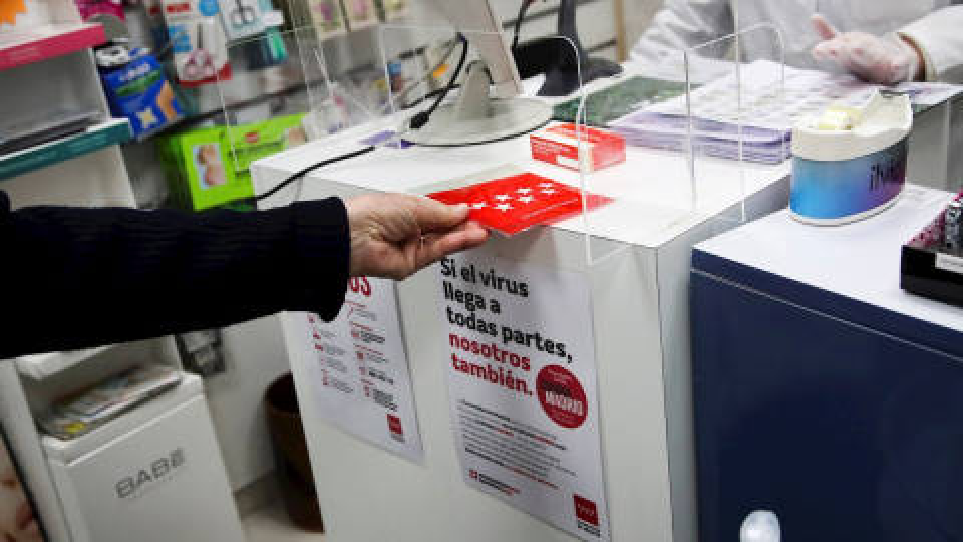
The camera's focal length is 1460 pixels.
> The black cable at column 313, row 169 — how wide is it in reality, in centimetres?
~0.6 centimetres.
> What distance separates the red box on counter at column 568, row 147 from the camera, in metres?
~1.905 metres.
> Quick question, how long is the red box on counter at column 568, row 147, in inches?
~4.8 inches.
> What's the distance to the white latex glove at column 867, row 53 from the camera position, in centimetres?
~206.2 centimetres.
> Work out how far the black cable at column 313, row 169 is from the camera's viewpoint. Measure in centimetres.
~206.2 centimetres.
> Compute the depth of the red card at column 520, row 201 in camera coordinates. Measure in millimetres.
~1795 millimetres.
